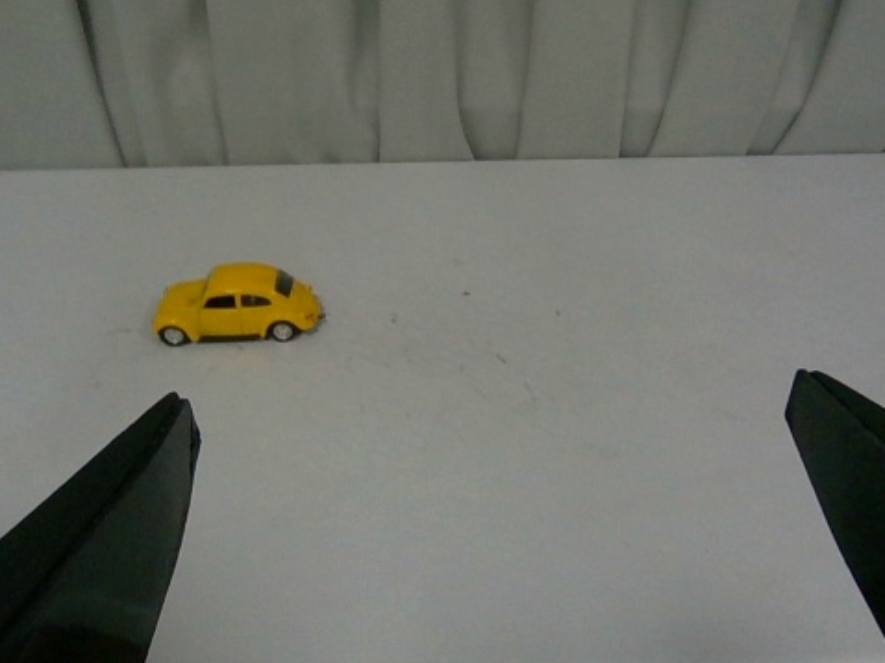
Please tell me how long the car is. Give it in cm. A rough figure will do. 10 cm
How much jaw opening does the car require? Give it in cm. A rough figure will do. 5 cm
